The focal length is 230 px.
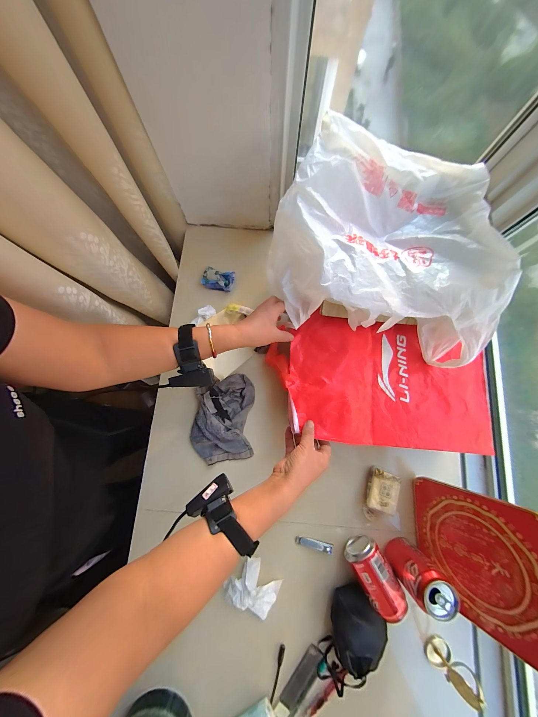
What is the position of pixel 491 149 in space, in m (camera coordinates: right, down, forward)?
(0.422, -0.397, 0.434)

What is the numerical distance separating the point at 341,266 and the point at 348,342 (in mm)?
143

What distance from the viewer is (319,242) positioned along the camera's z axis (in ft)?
1.212

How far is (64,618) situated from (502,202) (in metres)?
0.892

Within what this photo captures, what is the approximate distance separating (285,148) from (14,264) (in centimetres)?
47.8

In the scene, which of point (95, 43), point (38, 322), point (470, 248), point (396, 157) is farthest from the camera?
point (396, 157)

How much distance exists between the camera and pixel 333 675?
1.361ft

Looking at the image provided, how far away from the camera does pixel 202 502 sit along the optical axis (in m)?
0.346

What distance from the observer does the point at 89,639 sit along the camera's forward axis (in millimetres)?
187

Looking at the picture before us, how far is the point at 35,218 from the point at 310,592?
733 millimetres

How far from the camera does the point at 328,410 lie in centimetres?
42.4

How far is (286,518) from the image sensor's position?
480 mm

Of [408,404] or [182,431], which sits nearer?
[408,404]

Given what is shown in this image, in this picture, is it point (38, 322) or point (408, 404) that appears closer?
point (38, 322)

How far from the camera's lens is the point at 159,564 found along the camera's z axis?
0.262 m

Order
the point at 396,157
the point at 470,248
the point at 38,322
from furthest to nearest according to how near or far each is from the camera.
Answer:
the point at 396,157 > the point at 470,248 > the point at 38,322

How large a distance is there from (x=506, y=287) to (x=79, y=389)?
0.655m

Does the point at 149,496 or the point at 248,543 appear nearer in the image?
the point at 248,543

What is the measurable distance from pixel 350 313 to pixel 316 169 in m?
0.239

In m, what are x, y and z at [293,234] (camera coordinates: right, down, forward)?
(0.042, -0.215, 0.397)

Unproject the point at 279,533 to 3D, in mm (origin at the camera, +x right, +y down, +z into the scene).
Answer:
(21, 359, 470)

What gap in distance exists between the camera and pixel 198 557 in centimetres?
27.4

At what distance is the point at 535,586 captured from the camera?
318mm
